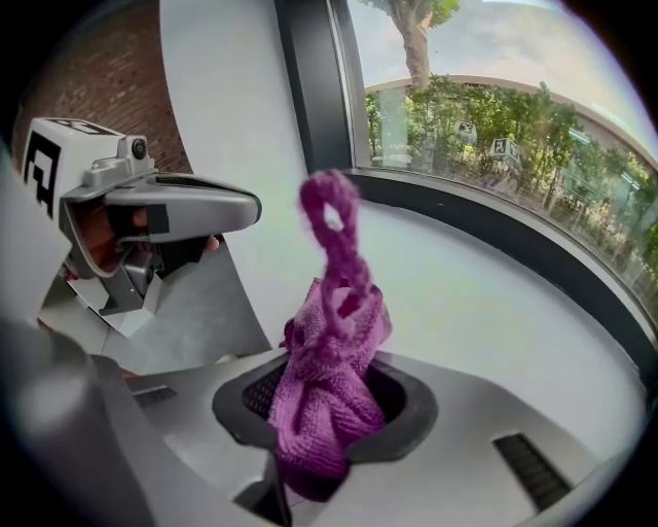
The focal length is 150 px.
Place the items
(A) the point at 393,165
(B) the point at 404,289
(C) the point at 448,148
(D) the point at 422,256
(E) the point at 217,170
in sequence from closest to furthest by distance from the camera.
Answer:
(B) the point at 404,289 < (D) the point at 422,256 < (C) the point at 448,148 < (E) the point at 217,170 < (A) the point at 393,165

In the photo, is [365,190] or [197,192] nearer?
[197,192]

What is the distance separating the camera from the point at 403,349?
10.7cm

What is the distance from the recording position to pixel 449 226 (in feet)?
0.681

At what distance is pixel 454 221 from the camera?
0.652 feet

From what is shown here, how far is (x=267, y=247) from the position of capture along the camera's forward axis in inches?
9.56

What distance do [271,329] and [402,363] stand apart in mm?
111

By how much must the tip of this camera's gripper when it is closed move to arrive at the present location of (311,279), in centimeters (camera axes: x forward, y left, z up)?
(6.9, 1.3, 3.9)

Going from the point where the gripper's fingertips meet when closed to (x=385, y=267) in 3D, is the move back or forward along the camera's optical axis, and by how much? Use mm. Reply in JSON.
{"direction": "forward", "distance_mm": 68}

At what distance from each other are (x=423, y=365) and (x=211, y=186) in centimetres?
18.2

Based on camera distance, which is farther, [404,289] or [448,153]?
[448,153]

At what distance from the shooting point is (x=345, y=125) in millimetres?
304

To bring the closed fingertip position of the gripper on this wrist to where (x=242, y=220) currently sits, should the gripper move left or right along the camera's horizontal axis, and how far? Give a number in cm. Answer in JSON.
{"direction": "left", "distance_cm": 5.3}

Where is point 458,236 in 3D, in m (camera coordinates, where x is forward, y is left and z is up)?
(0.191, -0.194, 0.047)

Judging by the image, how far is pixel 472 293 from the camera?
0.126 metres

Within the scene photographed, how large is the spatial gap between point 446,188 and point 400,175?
0.351 feet

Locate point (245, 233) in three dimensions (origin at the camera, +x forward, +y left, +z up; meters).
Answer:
(0.300, 0.175, 0.072)

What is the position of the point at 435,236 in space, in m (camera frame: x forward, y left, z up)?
(0.199, -0.157, 0.046)

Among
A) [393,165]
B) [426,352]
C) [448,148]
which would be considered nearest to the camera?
[426,352]

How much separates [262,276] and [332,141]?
0.346 metres

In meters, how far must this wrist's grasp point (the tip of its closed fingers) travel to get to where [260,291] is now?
0.101

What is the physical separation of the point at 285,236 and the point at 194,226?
186 millimetres

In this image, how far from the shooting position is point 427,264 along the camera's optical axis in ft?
0.546

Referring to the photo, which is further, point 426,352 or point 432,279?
point 432,279

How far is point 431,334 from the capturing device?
11.1 cm

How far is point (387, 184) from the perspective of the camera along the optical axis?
0.264 m

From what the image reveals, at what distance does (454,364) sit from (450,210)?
0.707 feet
